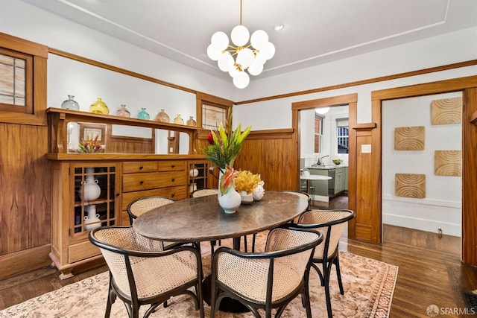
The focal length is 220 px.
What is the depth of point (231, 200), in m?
1.709
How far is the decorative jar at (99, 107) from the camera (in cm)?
272.1
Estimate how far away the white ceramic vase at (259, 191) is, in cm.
221.3
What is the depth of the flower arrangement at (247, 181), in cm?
205.5
